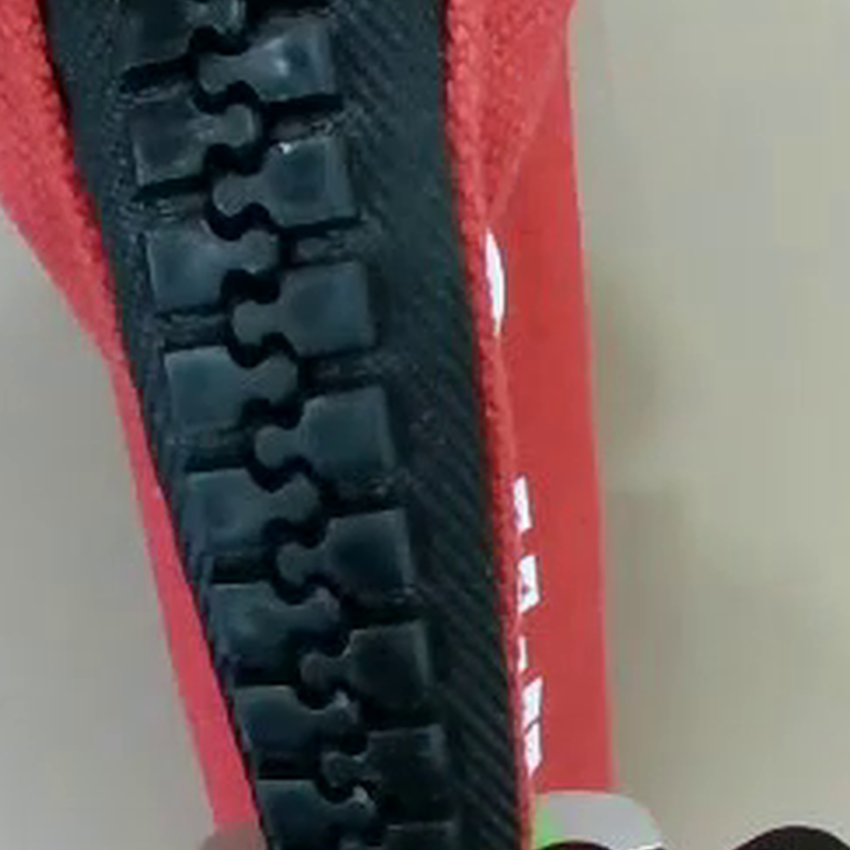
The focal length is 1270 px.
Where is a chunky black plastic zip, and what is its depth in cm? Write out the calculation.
Pixel: (243, 239)
Edges: (163, 474), (431, 406)
Apparent size = √((431 - 163)² + (474 - 406)²) = 276 px
Real size ≈ 1.7 cm
Depth = focal length · real size / apparent size = 1270 · 1.7 / 276 = 7.8 cm
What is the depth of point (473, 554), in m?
0.08
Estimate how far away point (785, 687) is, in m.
0.20
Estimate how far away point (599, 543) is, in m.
0.19
